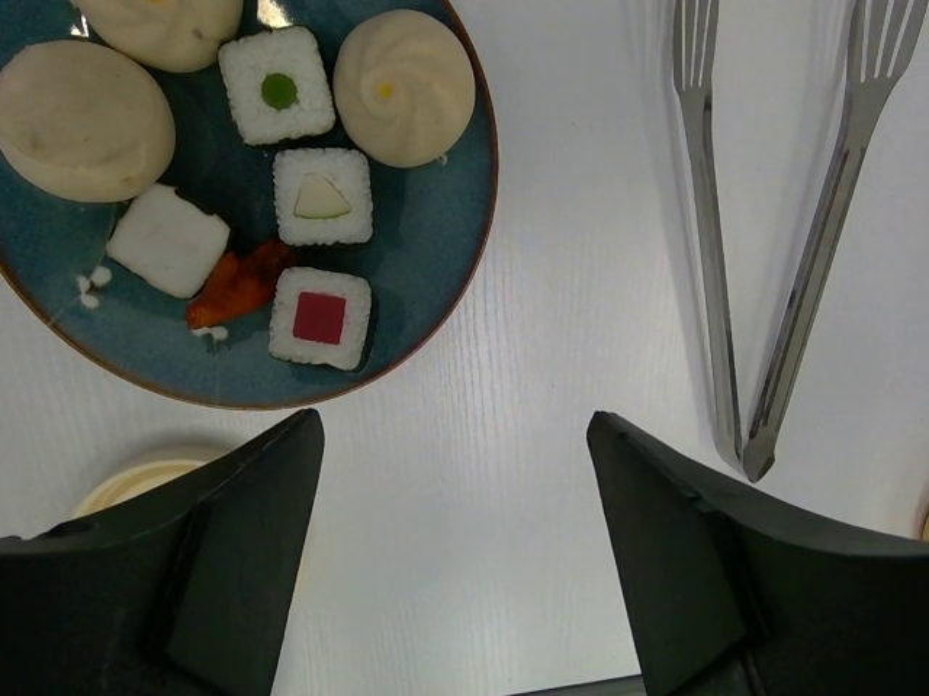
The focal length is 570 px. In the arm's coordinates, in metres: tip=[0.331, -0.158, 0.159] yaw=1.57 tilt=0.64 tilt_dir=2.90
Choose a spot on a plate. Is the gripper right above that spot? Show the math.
Plate: pixel (433, 209)
Going straight down, the gripper lands at: (416, 331)
Offset right in the image ≈ 0.008 m
Offset up in the image ≈ 0.056 m
Image right, in the arm's axes = (cos(yaw), sin(yaw)) = (cos(1.57), sin(1.57)) = (0.001, 1.000)
Image up, in the arm's axes = (-sin(yaw), cos(yaw)) = (-1.000, 0.001)
Move = offset right × image right + offset up × image up = 0.008 × (0.001, 1.000) + 0.056 × (-1.000, 0.001) = (-0.056, 0.008) m
Target = tip + move = (0.331, -0.158) + (-0.056, 0.008) = (0.275, -0.150) m
Distance to move = √((-0.056)² + 0.008²) = 0.057 m
Lined up (within 0.02 m)? 0.057 ≥ 0.02, so no
